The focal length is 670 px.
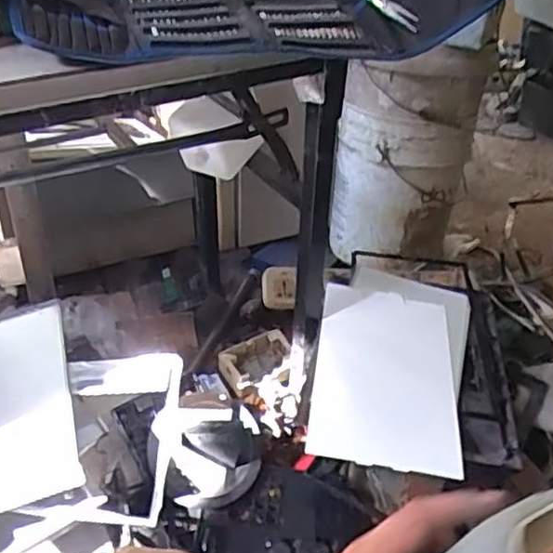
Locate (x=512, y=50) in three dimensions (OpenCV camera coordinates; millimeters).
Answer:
(902, -863, 2564)

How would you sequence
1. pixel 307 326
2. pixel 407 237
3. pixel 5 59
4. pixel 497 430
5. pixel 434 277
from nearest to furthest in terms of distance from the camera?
pixel 5 59, pixel 497 430, pixel 307 326, pixel 434 277, pixel 407 237

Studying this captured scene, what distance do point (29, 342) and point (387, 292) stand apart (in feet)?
1.922

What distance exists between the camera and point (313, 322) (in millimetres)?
1085

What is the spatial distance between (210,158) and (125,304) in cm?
54.5

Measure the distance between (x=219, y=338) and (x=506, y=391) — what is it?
538 millimetres

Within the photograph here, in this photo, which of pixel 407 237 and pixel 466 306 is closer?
pixel 466 306

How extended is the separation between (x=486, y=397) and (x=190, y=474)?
1.481ft

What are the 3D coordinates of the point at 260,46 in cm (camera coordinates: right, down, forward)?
(-1.6, -23.1, 66.9)

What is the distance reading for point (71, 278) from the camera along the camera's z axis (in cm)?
147.5

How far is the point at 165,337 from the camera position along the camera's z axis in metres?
1.261

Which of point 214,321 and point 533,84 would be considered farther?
point 533,84

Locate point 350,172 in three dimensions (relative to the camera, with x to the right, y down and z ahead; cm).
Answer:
(15.9, -22.3, 143.4)

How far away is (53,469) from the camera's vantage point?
790mm

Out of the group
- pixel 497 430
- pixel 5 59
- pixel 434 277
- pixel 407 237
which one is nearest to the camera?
pixel 5 59

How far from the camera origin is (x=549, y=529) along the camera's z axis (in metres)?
0.334

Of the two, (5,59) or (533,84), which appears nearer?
(5,59)

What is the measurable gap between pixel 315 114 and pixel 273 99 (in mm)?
58

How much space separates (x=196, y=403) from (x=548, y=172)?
5.026 ft

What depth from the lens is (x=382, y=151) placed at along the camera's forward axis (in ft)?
4.476

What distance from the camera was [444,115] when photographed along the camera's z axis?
132.1 cm

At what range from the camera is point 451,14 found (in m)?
0.735

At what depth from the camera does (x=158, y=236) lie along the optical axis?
1.494 meters
